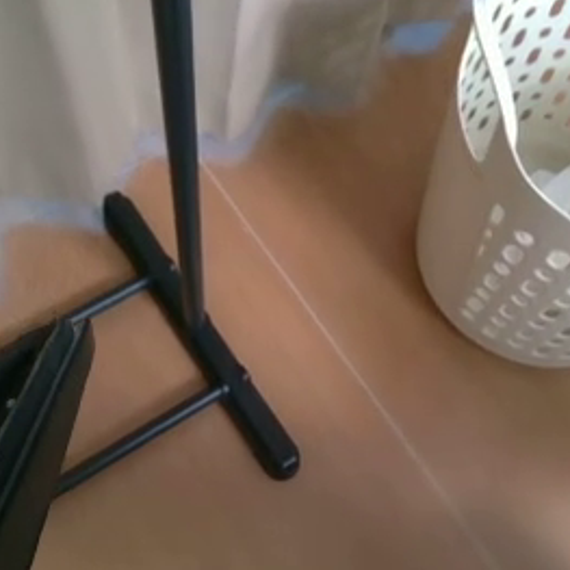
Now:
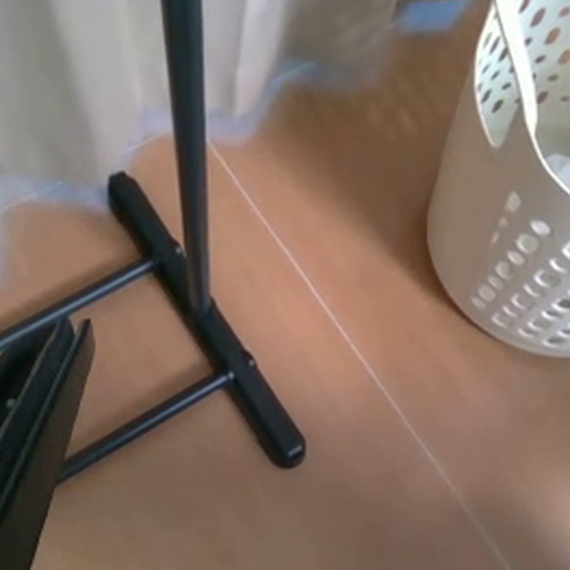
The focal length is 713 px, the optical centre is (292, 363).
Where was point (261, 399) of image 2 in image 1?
[255, 413]
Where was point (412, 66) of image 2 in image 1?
[400, 88]
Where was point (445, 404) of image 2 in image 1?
[437, 415]
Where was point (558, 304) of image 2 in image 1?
[544, 314]
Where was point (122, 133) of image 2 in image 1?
[117, 154]
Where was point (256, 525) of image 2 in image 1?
[252, 537]
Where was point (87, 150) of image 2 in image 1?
[83, 170]
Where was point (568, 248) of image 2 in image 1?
[552, 257]
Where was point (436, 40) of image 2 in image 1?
[423, 61]
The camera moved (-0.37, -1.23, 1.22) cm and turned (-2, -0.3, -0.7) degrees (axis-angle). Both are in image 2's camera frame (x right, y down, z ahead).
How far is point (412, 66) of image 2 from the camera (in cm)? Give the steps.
Same point in image 1: (400, 88)
Lens distortion: small
Corrected for the turn = (400, 88) rotated by (2, 0.3, 0.7) degrees = (409, 60)
Disparity in y = 60 - 66 = -6 px, too small to triangulate
Estimated depth ≈ 99.5 cm
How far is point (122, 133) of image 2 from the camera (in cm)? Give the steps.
Same point in image 1: (117, 154)
Lens distortion: small
Corrected for the turn = (117, 154) rotated by (2, 0.3, 0.7) degrees = (122, 125)
Disparity in y = 125 - 133 = -8 px, too small to triangulate
Estimated depth ≈ 82.2 cm
